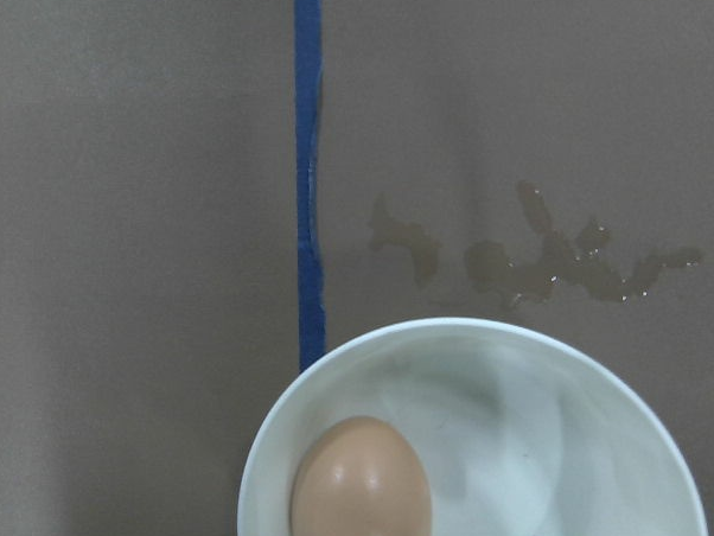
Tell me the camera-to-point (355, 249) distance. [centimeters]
19.6 cm
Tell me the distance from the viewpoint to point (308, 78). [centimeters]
19.7 cm
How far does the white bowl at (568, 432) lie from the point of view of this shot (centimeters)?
17.9 cm
